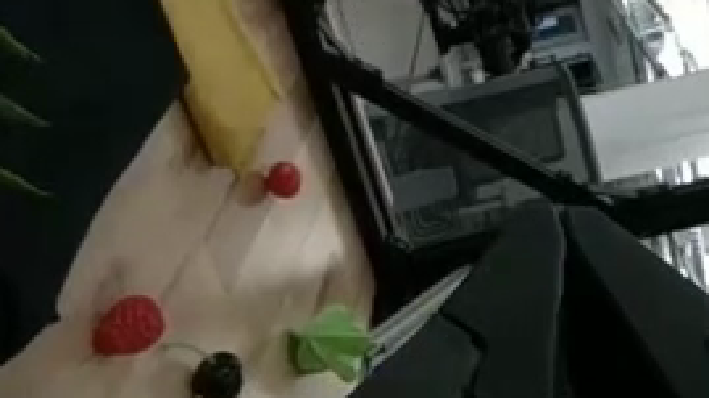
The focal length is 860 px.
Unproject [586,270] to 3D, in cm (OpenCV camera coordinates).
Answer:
(2.4, 0.7, 8.6)

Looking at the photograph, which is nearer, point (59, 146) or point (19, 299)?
point (19, 299)

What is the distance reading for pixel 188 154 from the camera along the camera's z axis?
51.0 centimetres

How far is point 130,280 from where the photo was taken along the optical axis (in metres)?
0.420

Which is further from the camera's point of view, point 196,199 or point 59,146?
point 196,199

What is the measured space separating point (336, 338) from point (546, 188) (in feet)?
1.046

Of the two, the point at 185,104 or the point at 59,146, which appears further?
the point at 185,104

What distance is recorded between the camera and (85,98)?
382mm

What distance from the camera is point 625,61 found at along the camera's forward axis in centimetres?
443.9

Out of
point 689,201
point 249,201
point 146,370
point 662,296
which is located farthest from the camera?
point 689,201

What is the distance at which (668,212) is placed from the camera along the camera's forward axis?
80.6 cm

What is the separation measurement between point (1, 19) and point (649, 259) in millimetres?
318

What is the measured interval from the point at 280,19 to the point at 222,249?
301 mm

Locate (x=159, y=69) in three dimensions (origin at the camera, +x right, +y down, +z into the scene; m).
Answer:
(-0.098, -0.067, 0.454)

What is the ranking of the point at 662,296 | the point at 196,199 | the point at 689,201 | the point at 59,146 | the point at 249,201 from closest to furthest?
the point at 662,296 → the point at 59,146 → the point at 196,199 → the point at 249,201 → the point at 689,201

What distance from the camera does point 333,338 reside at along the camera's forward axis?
0.603 m

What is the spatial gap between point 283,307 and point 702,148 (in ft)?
13.071

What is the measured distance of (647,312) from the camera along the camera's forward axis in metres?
0.074

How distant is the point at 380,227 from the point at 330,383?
23.4 cm

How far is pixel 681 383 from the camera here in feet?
0.205

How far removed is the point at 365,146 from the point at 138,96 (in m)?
0.451

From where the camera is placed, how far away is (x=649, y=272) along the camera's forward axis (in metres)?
0.082

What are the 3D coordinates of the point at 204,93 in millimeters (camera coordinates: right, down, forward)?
(-87, -63, 523)
